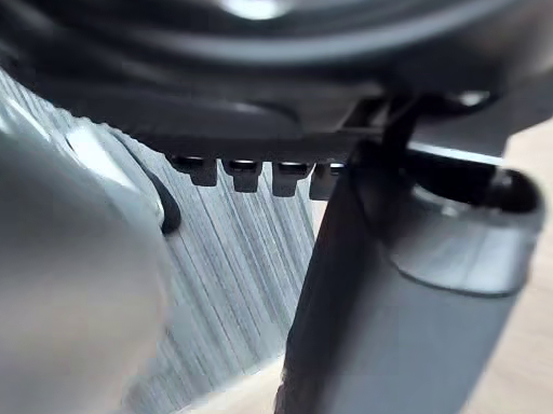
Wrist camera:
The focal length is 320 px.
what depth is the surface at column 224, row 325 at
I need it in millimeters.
It's roughly 618 mm from the lens.

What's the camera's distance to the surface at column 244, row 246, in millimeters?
623 mm or so.

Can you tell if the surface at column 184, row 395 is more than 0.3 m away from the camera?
Yes.

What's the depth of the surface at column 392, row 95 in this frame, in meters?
0.049 m from the camera.

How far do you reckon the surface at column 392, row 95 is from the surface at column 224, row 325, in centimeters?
I'd say 63.4 cm.

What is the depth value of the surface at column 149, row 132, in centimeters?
Maybe 6.4 cm.

